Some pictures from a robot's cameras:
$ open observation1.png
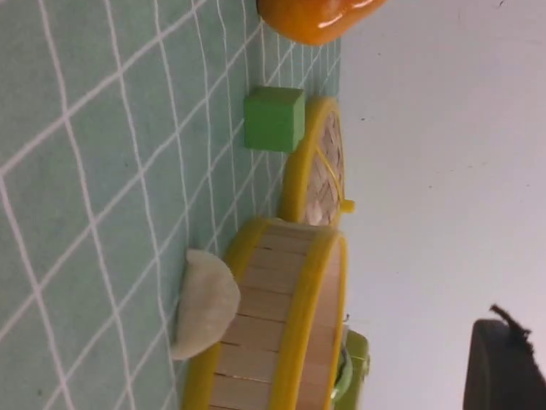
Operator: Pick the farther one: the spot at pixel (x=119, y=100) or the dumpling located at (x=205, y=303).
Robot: dumpling located at (x=205, y=303)
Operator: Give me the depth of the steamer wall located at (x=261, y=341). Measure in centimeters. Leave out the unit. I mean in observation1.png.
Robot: 41.2
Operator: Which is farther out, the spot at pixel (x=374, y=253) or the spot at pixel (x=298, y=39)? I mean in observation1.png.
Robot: spot at pixel (x=374, y=253)
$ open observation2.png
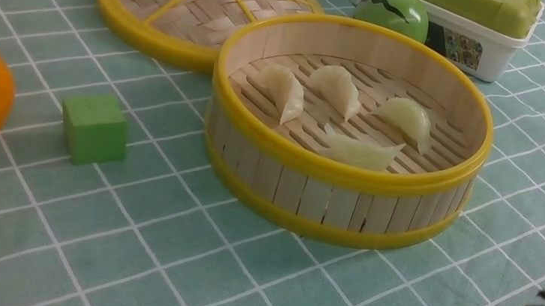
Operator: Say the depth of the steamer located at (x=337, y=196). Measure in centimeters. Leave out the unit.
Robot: 45.2
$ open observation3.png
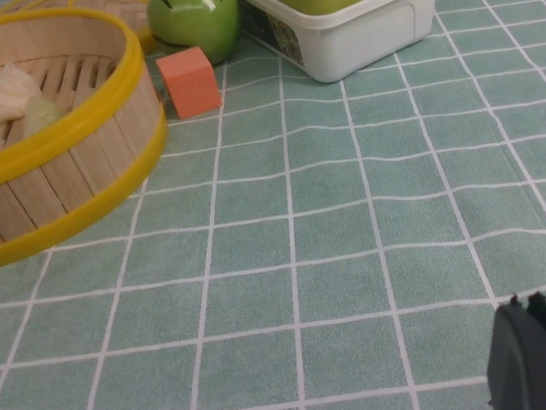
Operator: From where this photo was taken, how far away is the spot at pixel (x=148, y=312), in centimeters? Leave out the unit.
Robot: 28.7
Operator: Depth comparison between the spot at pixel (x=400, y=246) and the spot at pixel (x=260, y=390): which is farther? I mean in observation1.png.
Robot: spot at pixel (x=400, y=246)
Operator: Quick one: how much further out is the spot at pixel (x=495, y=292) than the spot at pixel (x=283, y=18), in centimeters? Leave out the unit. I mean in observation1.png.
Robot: 47.7
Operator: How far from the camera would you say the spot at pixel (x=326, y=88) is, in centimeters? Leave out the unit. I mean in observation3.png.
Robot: 42.4
